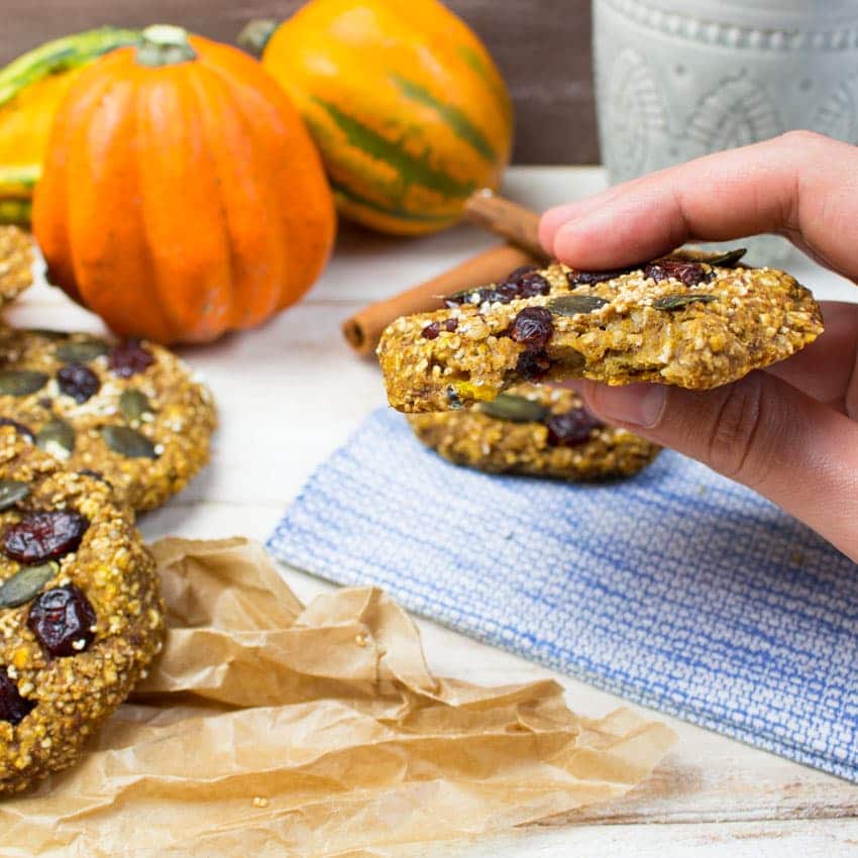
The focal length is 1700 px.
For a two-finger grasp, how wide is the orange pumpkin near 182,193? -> approximately 7.4 centimetres
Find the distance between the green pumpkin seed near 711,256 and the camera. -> approximately 32.8 centimetres
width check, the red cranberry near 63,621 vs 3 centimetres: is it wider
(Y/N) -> N
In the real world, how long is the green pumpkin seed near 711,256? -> approximately 1.4 centimetres
